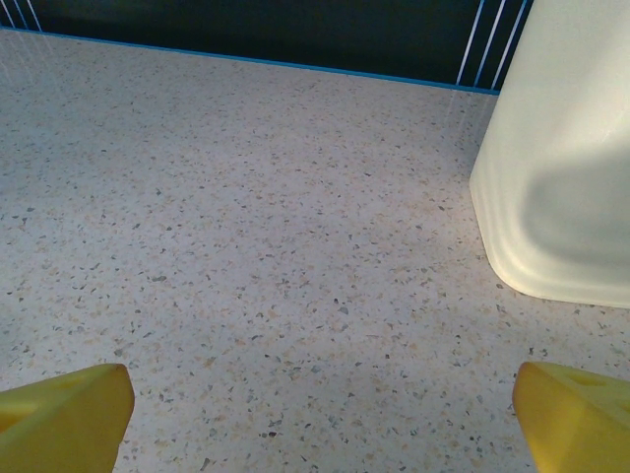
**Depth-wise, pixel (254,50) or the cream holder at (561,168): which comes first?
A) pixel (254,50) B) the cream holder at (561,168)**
B)

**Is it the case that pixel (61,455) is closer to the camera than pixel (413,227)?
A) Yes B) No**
A)

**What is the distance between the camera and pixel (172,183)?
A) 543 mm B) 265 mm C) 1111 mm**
B)

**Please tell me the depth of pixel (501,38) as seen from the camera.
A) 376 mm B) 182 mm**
A)

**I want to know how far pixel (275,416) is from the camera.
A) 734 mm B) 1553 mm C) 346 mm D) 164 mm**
D)

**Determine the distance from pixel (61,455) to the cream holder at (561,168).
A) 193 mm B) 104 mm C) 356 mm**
A)

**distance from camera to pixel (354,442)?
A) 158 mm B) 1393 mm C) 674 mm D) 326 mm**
A)

